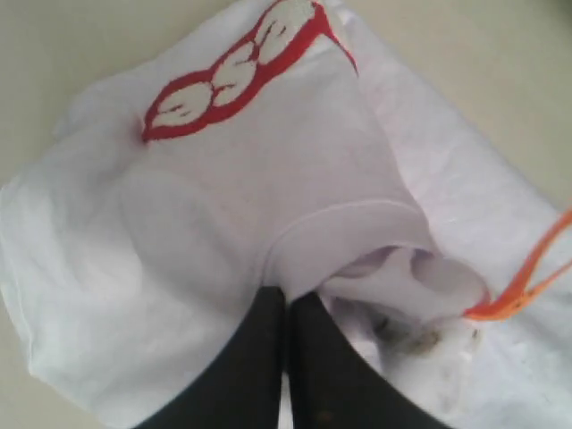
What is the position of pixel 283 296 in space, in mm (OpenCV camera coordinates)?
(0, 25, 110)

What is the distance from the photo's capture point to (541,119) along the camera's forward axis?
0.246m

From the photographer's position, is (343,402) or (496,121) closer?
(343,402)

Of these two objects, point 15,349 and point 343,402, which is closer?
point 343,402

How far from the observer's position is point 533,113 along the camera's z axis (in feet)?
0.815

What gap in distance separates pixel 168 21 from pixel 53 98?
10.4 cm

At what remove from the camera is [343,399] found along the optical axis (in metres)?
0.068

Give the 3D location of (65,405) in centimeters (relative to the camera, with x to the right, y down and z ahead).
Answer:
(-11.5, 10.9, 23.4)

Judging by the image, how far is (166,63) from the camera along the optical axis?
0.922ft

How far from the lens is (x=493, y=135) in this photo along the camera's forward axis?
0.803 feet

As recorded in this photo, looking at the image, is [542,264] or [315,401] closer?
[315,401]

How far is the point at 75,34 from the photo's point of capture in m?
0.357

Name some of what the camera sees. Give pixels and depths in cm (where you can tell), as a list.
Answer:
- shirt [224, 197]
- tag [523, 286]: 20.9 cm

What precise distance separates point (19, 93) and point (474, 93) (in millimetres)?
326

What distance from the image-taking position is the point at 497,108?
0.252m

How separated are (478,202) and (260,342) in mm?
179

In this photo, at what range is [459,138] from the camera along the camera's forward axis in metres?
0.245

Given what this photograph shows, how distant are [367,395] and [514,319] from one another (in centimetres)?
16.3
